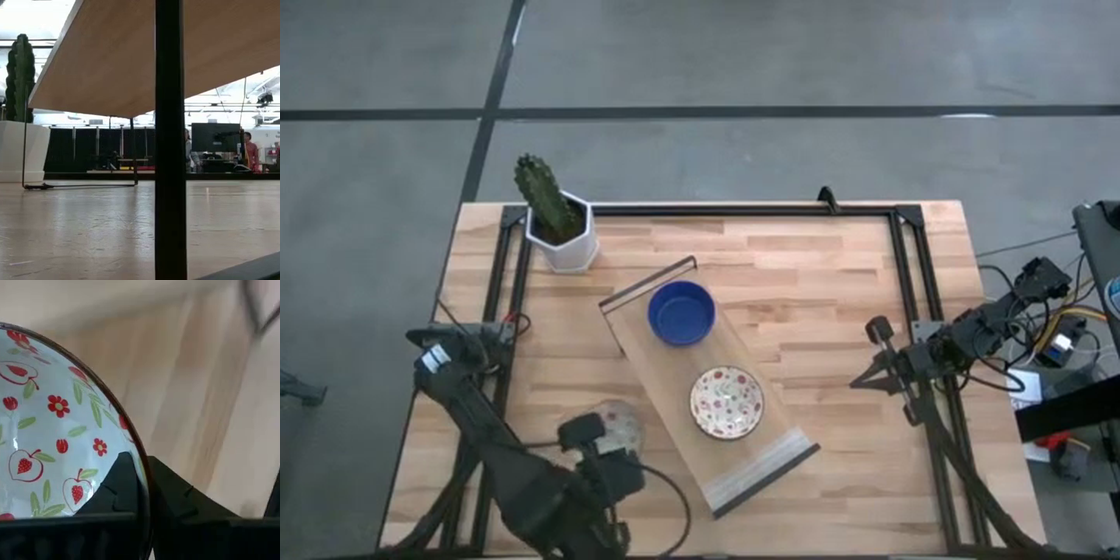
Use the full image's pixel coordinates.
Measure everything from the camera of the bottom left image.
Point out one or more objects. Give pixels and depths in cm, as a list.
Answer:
- white mini bowl [2, 428]: 14.7 cm

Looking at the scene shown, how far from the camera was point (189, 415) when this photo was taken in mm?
300

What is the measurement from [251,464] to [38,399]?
0.794ft

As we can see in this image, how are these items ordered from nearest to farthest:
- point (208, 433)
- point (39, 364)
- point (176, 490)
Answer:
point (176, 490)
point (39, 364)
point (208, 433)

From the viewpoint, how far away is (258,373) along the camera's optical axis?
11.72 inches

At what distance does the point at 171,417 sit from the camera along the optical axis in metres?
0.302

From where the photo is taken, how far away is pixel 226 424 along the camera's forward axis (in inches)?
11.60

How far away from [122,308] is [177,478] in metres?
0.280

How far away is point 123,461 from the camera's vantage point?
0.314 ft

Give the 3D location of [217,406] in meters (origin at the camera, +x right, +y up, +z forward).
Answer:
(0.089, 0.016, 0.298)

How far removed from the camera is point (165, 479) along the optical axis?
8.2cm

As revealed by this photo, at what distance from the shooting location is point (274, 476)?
28.4 cm

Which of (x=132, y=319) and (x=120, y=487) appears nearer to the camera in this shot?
(x=120, y=487)

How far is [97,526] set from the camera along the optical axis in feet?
0.115

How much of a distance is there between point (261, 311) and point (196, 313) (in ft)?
0.233

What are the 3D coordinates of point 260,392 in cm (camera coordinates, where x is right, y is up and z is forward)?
(13.5, 3.1, 29.5)

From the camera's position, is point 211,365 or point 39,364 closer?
point 39,364

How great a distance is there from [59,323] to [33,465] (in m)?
0.228
